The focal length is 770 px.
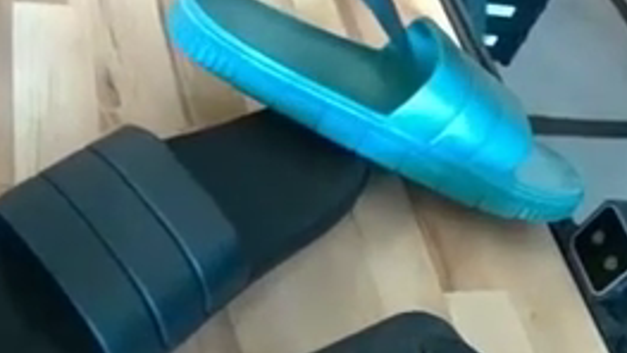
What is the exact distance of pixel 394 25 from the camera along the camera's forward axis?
44.7cm

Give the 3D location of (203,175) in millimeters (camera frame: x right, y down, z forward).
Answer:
(-54, 0, 391)

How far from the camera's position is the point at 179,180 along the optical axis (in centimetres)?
33.7

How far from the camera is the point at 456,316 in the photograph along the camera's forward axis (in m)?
0.414

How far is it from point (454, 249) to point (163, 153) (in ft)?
0.614

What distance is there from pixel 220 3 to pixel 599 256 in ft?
0.831

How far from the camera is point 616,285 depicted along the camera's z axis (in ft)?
1.397

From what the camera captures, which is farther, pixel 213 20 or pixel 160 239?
pixel 213 20

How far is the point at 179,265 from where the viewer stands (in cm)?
31.9

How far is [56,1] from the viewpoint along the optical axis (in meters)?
0.492

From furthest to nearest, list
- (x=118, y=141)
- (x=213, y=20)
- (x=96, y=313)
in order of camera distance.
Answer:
(x=213, y=20)
(x=118, y=141)
(x=96, y=313)

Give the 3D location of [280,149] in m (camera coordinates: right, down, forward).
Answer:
(-0.018, -0.014, 0.427)

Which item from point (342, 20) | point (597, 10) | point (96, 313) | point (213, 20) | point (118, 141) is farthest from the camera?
point (597, 10)

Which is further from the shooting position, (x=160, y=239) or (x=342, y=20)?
(x=342, y=20)

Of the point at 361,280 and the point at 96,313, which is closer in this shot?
the point at 96,313

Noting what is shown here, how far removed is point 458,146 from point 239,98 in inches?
5.61

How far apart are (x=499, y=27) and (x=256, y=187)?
0.537 meters

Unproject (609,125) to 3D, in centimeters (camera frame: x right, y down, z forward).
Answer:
(79.8, -13.8, 205.1)

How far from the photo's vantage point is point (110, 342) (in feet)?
0.982

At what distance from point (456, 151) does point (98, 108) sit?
200mm

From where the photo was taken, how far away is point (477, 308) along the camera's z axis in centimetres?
42.1

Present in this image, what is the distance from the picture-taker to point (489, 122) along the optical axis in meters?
0.418

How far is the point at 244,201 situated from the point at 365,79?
9.4 centimetres
